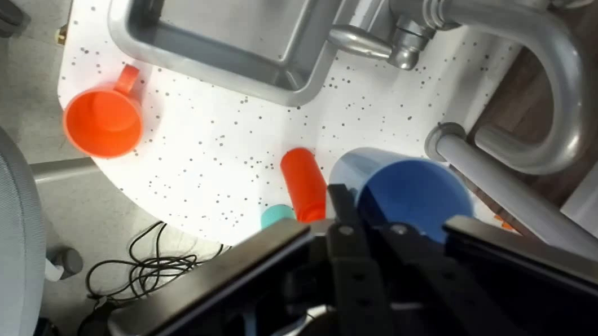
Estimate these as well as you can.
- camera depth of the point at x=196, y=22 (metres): 0.390
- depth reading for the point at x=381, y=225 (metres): 0.135
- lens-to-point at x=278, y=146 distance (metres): 0.390
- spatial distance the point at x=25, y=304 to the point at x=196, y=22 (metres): 0.451
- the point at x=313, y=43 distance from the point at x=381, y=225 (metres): 0.277
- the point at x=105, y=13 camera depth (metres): 0.311
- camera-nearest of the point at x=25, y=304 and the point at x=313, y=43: point at x=313, y=43
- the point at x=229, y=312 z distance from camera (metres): 0.095
